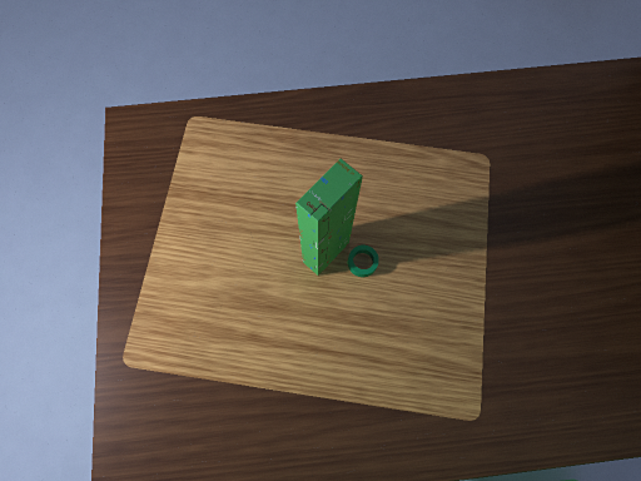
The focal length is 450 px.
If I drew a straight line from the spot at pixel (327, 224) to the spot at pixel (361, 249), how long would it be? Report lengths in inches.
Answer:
8
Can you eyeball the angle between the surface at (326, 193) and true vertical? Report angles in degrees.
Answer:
90
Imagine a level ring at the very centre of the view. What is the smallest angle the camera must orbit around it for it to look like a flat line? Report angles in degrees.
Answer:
72
